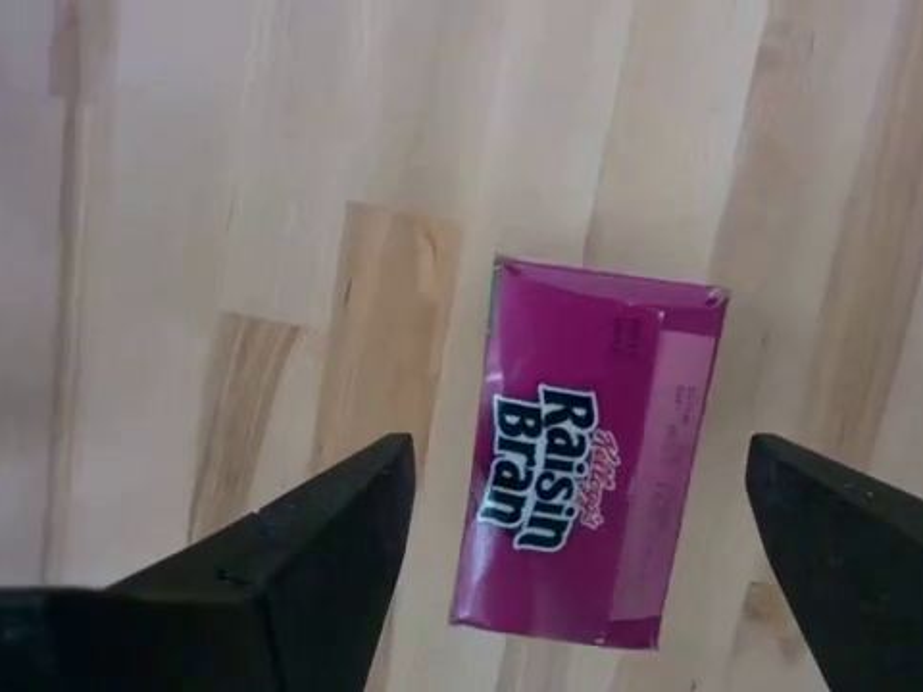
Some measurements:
Operator: How wide does the pink Raisin Bran cereal box at (600, 337) measure? Tell me briefly.
Robot: That'd be about 4.0 centimeters.
Operator: Length of the pink Raisin Bran cereal box at (600, 337)? Tell me briefly.
Robot: About 6.8 centimeters.
Operator: Compute the depth of the pink Raisin Bran cereal box at (600, 337) in camera coordinates. Tell me briefly.
Robot: It's roughly 11.0 centimeters from the lens.
